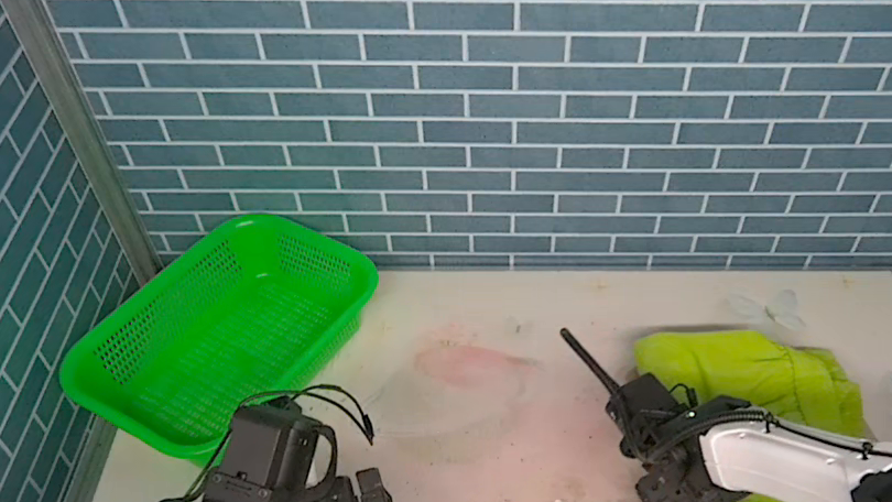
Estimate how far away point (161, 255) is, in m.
1.267
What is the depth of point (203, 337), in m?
1.161
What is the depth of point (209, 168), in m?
1.148
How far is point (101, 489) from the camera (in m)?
1.019
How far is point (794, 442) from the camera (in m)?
0.629
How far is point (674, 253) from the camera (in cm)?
127.2
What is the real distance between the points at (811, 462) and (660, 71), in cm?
61.0
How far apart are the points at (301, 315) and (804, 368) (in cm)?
70.9
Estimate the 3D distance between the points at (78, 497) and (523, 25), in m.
0.827
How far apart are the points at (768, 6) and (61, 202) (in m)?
0.921
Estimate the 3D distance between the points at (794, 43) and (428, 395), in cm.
64.8
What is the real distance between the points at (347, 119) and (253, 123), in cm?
12.6
